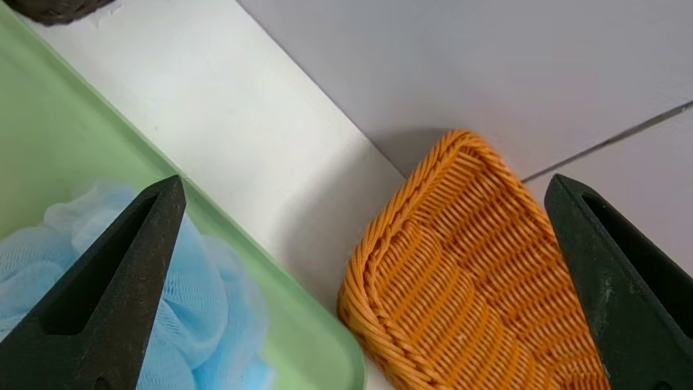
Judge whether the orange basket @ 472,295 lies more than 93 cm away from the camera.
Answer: No.
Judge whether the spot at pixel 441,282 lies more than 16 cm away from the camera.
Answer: Yes.
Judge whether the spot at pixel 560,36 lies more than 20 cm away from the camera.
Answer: Yes.
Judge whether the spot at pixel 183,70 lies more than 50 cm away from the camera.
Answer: No.
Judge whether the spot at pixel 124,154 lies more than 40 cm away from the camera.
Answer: No.
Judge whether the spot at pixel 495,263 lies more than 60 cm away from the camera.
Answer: No.
